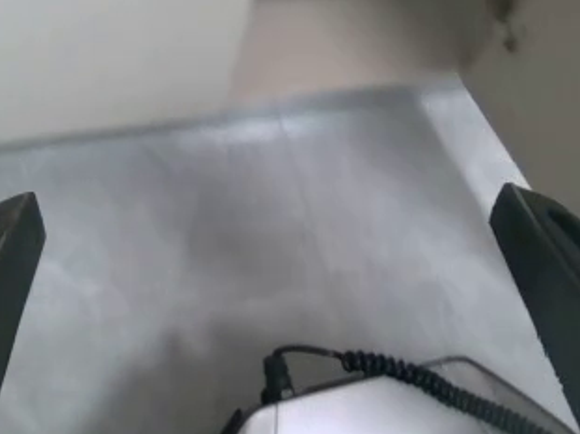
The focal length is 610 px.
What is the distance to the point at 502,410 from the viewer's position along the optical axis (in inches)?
24.15

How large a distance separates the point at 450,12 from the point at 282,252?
43.1cm

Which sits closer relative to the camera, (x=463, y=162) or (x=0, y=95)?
(x=0, y=95)

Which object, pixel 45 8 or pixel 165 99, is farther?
pixel 165 99

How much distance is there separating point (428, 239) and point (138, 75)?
19.95 inches

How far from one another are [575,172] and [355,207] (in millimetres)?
303

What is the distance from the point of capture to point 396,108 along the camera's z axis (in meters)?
1.067

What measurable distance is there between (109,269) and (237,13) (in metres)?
0.379

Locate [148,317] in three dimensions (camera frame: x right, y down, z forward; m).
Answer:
(-0.193, 0.137, 0.809)

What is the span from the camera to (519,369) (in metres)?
0.933

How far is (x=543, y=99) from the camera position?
0.852 m

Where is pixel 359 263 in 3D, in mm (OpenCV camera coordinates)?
(101, 70, 928)

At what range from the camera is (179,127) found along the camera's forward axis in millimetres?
928

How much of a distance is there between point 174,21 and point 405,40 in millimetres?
384

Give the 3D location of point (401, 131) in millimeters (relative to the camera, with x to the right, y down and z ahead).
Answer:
(185, -143, 1051)

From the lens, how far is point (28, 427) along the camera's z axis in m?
0.720

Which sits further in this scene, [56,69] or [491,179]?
[491,179]

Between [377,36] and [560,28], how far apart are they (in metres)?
0.234

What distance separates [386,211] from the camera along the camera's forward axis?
977 millimetres

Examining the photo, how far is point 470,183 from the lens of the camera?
1.044 meters

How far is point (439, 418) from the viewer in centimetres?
59.4
